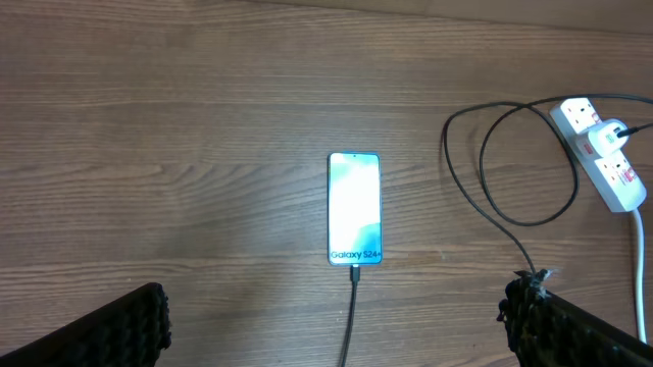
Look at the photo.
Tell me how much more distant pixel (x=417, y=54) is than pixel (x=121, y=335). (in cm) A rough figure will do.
47
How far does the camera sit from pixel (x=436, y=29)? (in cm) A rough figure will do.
55
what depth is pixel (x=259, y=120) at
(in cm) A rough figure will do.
47
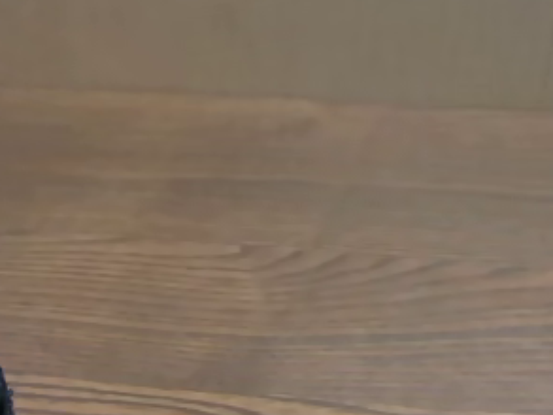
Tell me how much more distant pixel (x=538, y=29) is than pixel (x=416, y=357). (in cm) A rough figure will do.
23
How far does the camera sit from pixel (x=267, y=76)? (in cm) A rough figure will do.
62
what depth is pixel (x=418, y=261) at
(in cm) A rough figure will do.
40
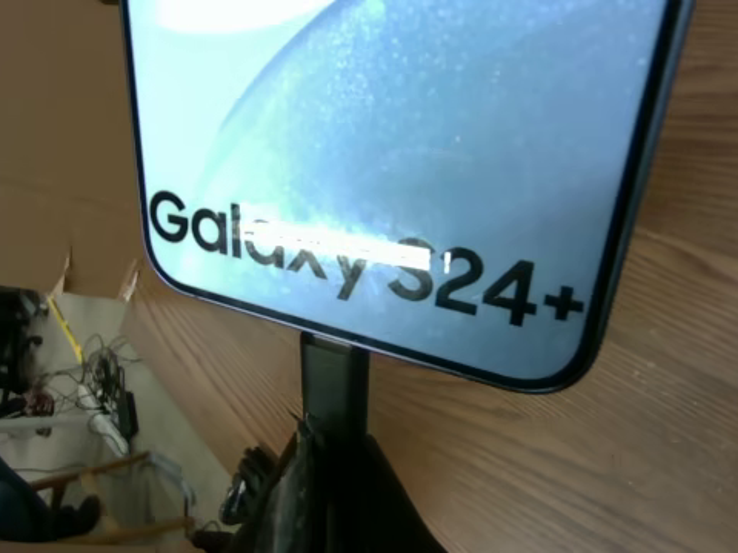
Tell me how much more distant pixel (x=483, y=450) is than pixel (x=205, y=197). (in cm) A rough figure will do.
33
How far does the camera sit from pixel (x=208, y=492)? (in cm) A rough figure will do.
192
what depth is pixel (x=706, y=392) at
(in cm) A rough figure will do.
32
